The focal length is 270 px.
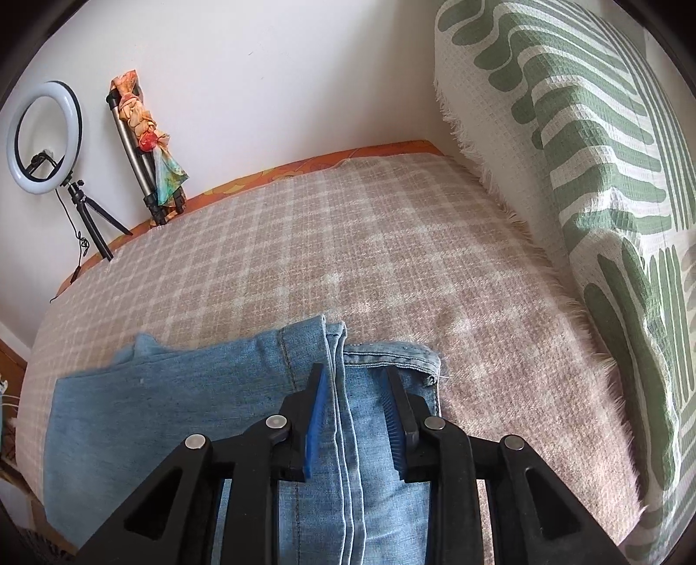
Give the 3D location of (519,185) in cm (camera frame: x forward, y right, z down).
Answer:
(25.7, 20.2, -11.9)

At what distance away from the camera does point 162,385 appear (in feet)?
0.532

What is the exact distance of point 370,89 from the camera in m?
0.379

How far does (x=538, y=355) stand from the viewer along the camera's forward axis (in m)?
0.163

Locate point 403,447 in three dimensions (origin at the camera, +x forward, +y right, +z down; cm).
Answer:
(6.8, 1.7, 4.9)

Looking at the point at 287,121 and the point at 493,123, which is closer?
the point at 493,123

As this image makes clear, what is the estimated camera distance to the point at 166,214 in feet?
1.355

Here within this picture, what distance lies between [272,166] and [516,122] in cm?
41.9

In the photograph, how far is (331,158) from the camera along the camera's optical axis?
0.449 metres

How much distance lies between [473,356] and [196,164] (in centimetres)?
54.4

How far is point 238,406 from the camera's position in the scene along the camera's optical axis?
0.473 feet

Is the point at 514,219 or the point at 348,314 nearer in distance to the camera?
the point at 348,314

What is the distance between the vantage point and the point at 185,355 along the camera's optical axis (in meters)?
0.173

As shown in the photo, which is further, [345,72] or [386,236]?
[345,72]

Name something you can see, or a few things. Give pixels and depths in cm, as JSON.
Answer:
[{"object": "pants", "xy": [195, 404], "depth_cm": 14.9}, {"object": "bed", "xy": [304, 243], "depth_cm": 29.1}]

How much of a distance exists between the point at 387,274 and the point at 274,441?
0.191m

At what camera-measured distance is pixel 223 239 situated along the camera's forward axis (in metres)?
0.330

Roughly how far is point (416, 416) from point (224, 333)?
8.02 inches
